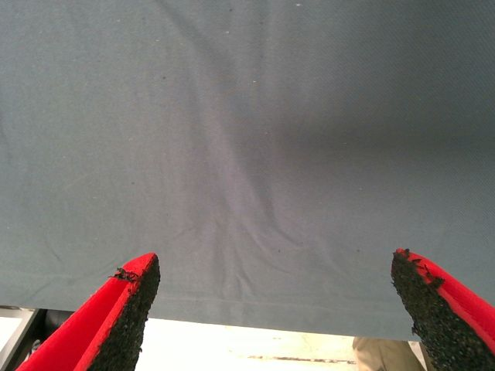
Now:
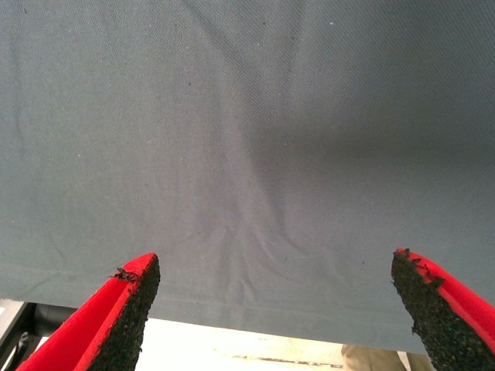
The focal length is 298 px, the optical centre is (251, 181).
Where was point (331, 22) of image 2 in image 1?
[298, 4]
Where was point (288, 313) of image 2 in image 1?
[288, 306]
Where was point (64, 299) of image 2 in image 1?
[66, 303]
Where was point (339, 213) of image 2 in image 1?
[328, 201]
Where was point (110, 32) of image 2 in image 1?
[80, 31]
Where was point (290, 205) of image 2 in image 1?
[277, 195]
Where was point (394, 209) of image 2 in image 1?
[384, 193]
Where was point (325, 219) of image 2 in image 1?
[314, 207]
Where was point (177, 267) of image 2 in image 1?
[172, 264]
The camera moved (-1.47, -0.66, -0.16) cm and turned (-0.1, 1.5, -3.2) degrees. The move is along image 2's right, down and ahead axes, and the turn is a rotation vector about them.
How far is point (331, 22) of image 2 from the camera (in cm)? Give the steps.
Same point in image 1: (298, 4)
Lens distortion: small
Without the rotation = (298, 4) rotated by (0.1, -1.5, 3.2) degrees = (300, 7)
Shift in x = 300 - 331 = -31 px
Pixels from centre = 300 - 251 = 49 px
Depth = (focal length * move right - pixels from centre * move ahead) / shift = (298 * (-1.47) - 49 * (-0.16)) / (-31) = (-438.06 - (-7.84)) / (-31) = -430.22 / (-31) = 13.9 cm
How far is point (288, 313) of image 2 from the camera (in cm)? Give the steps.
Same point in image 1: (288, 306)
Lens distortion: small
Without the rotation = (288, 306) rotated by (0.1, -1.5, 3.2) degrees = (273, 307)
Shift in x = 273 - 288 = -15 px
Pixels from centre = 273 - 251 = 22 px
Depth = (focal length * move right - pixels from centre * move ahead) / shift = (298 * (-1.47) - 22 * (-0.16)) / (-15) = (-438.06 - (-3.52)) / (-15) = -434.54 / (-15) = 29.0 cm
